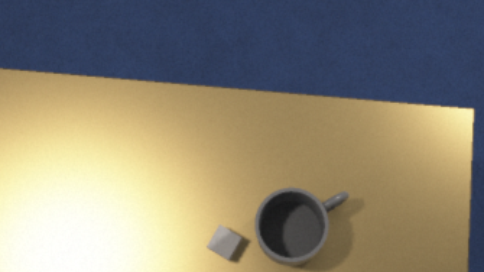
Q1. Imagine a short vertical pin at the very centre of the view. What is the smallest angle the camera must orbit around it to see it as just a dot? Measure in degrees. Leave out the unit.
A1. 12

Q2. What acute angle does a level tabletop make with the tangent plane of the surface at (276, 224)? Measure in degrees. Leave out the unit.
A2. 0

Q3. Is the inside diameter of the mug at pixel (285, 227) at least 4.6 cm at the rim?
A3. Yes.

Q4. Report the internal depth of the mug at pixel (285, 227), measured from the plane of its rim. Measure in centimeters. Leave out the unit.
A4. 8.3

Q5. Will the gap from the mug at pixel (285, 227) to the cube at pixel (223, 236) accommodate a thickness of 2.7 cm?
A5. No.

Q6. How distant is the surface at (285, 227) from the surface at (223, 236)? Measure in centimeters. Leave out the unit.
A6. 8.2

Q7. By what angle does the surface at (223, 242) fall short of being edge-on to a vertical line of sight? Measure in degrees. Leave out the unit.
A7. 90

